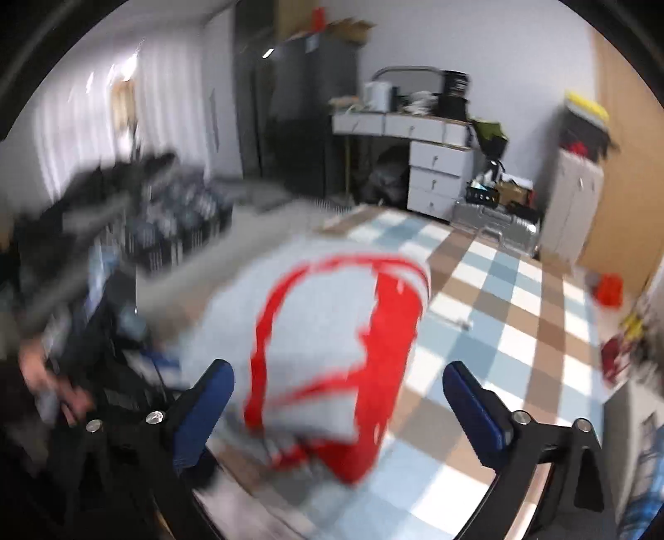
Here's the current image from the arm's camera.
What distance is pixel (463, 352) from the camera at? 1.1 feet.
Which is more close to camera, pixel (504, 228) or pixel (256, 173)? Pixel (504, 228).
Is pixel (310, 196) farther from the camera than pixel (312, 130), or is it the other way around? Pixel (310, 196).
How far off is pixel (165, 148) from pixel (504, 228)? 10.5 feet.
Depth estimate for pixel (165, 148), please. 6.8 feet.
What's the camera depth reading for pixel (336, 114)? 4.8 feet.
